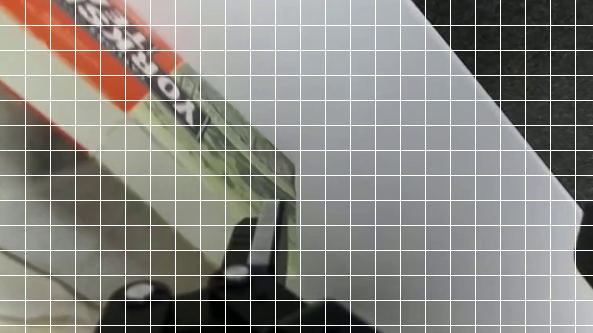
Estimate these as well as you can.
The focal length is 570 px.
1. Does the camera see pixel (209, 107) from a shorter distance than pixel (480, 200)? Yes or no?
Yes.
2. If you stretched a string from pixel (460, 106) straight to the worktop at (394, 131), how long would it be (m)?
Roughly 0.041 meters.
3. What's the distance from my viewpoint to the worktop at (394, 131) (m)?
That's 0.336 meters.
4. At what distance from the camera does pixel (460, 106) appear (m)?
That's 0.329 meters.
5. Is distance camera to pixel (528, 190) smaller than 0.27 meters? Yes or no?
No.
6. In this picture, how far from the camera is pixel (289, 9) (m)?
Its depth is about 0.311 meters.
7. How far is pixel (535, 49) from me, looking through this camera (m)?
Close to 1.331 meters.
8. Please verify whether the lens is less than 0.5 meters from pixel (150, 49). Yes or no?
Yes.
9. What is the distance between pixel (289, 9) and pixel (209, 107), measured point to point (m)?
Best guess: 0.074 meters.
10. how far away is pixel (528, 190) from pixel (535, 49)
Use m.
My estimate is 1.114 meters.
